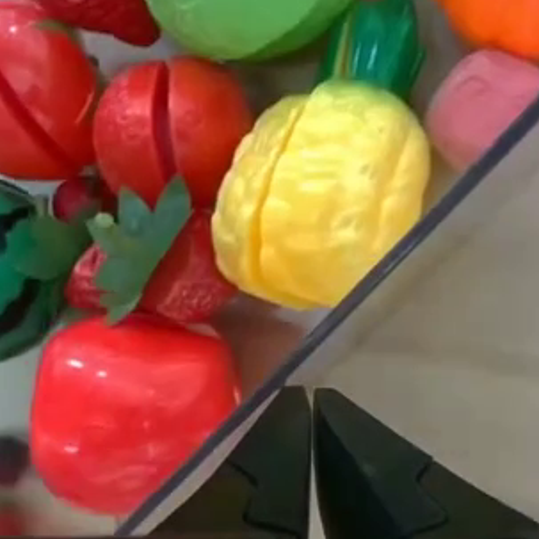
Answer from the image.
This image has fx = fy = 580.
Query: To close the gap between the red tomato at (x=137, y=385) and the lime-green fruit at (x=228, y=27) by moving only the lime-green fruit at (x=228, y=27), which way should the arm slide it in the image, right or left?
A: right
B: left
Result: B
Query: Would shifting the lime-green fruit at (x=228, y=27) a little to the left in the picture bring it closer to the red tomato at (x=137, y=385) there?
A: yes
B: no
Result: A
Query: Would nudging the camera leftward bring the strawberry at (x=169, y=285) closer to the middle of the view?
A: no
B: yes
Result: B
